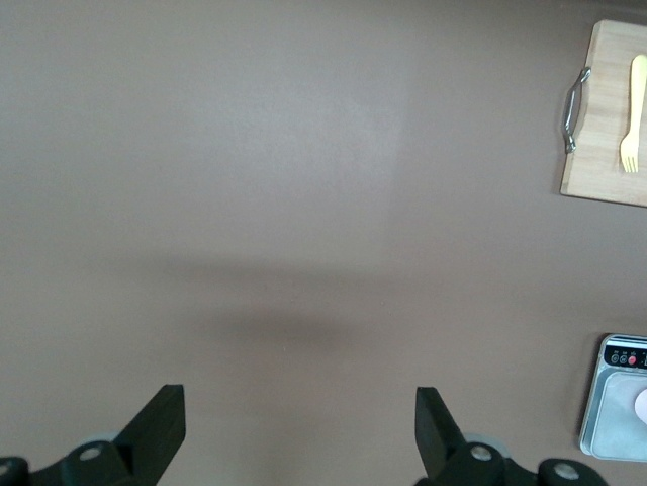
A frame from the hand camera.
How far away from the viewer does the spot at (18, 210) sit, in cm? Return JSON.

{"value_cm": 51.5}

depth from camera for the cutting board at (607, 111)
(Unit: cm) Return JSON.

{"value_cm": 55.4}

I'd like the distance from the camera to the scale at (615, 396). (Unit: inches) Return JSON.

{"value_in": 23.4}

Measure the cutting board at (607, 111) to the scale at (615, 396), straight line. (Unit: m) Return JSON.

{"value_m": 0.425}

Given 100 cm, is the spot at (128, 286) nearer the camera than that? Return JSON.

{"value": true}

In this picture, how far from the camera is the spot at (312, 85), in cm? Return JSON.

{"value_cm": 52.3}

